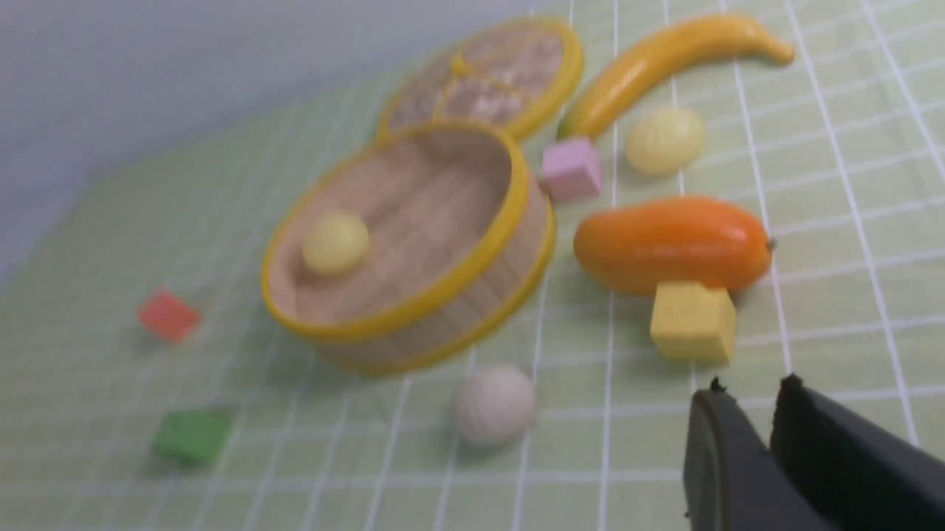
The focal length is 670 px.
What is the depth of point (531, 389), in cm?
40.3
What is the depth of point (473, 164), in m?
0.542
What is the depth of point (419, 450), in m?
0.435
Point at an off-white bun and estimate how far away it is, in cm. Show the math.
Position in the image: (494, 403)
Opposite edges: (494, 365), (494, 448)
Size in the image = 448 − 365 = 83 px
Real size ≈ 4.9 cm
Depth = focal length × real size ÷ size in the image = 670 × 4.9 ÷ 83 = 39.6 cm
